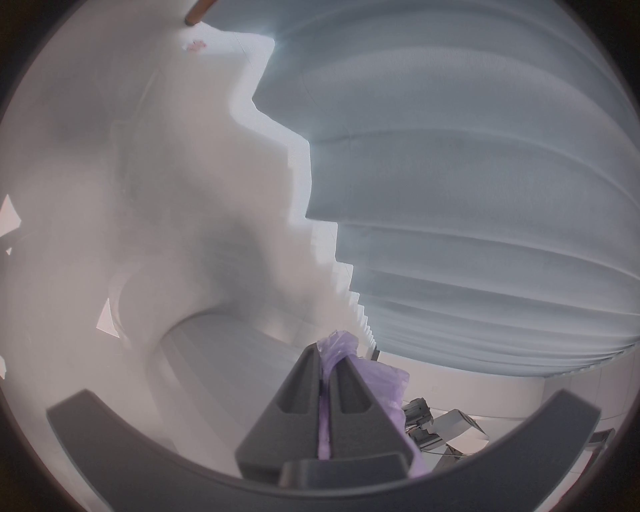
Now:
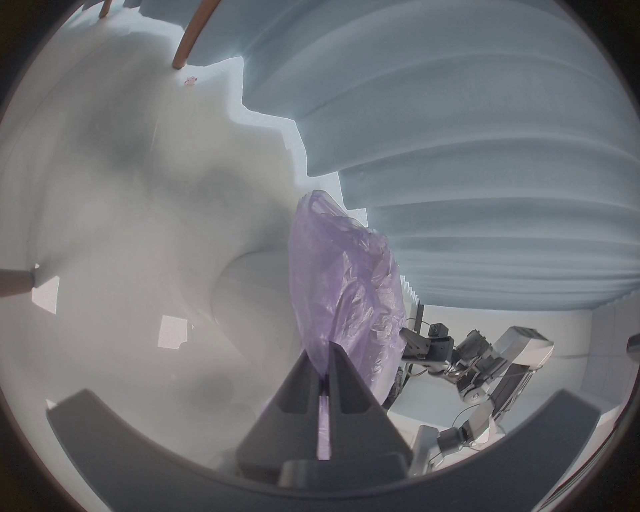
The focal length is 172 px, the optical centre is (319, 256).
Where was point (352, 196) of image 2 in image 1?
[347, 249]
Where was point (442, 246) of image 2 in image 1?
[419, 313]
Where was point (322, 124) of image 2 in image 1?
[343, 160]
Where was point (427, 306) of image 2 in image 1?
[383, 352]
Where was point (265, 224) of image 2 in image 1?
[234, 270]
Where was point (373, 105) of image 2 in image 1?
[417, 162]
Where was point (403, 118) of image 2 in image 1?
[448, 192]
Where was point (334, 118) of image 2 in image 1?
[361, 159]
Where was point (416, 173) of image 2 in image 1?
[426, 248]
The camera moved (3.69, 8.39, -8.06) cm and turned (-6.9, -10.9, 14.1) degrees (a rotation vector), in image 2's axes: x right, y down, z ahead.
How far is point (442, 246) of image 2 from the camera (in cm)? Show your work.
In image 1: (419, 313)
Lens distortion: too large to triangulate
Estimated depth ≈ 63.4 cm
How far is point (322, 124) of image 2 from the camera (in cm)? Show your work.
In image 1: (343, 160)
Lens distortion: too large to triangulate
Estimated depth ≈ 31.3 cm
